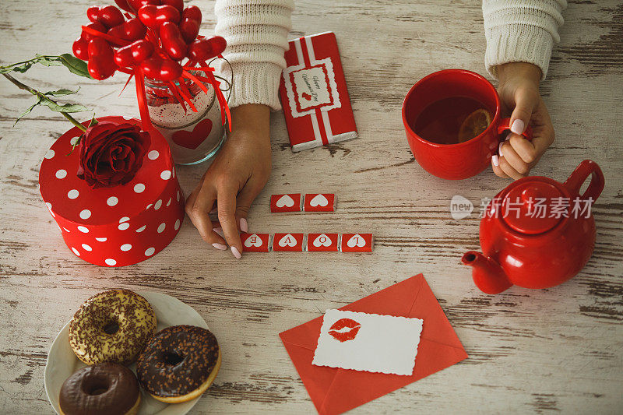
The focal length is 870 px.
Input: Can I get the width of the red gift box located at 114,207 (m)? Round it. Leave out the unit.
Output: 0.15
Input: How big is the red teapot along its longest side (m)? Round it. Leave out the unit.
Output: 0.16
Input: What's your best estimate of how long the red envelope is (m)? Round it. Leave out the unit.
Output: 0.15
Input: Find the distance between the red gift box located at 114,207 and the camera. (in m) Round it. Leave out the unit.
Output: 0.88
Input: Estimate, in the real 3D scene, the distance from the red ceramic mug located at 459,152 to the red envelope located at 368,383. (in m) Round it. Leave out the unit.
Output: 0.25
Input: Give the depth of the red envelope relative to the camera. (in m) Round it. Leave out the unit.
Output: 0.83
